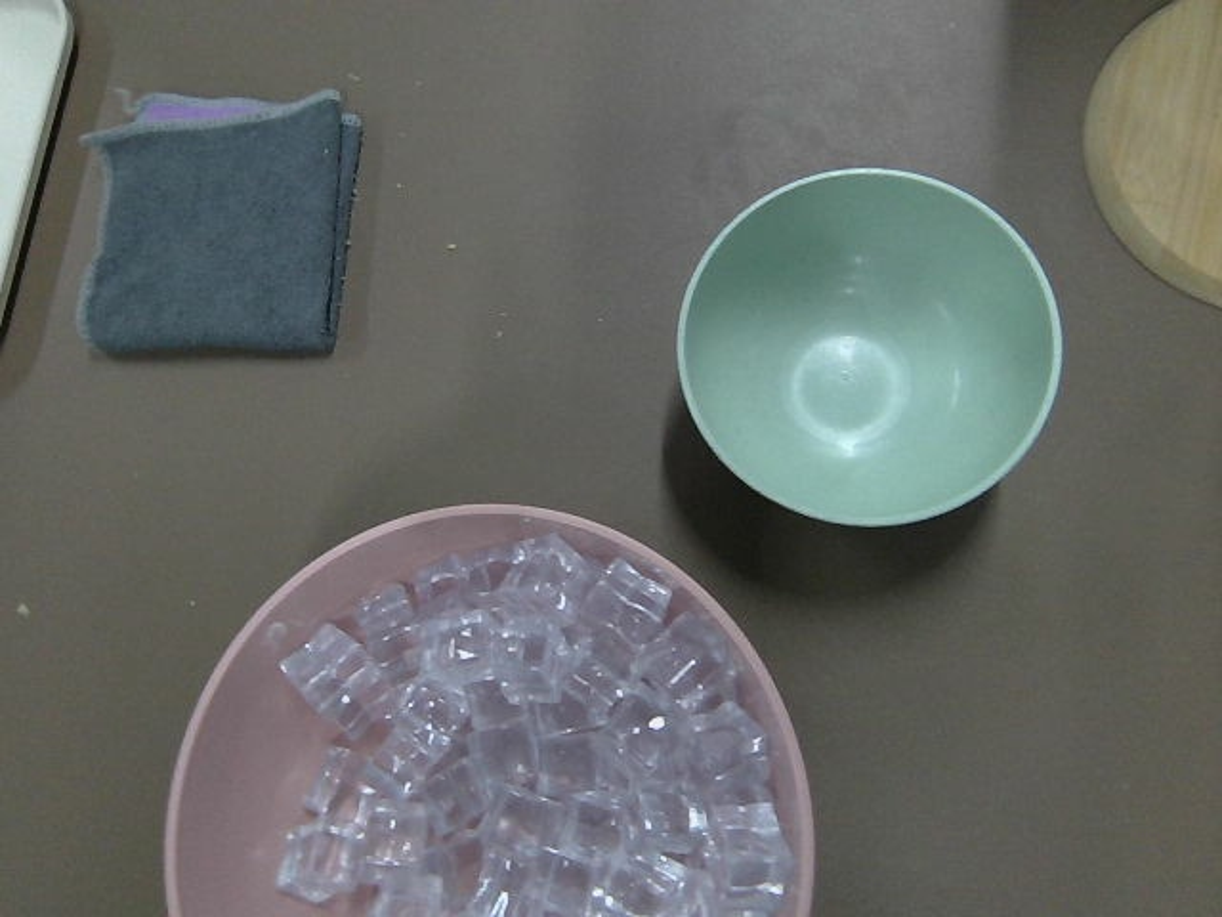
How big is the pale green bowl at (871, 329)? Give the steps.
Real size: about 13.4 cm
Edge pixels: (678, 346), (1060, 346)
Apparent size = 1060 - 678 = 382 px
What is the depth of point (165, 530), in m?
0.401
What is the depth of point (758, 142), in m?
0.401
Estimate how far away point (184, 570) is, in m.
0.396
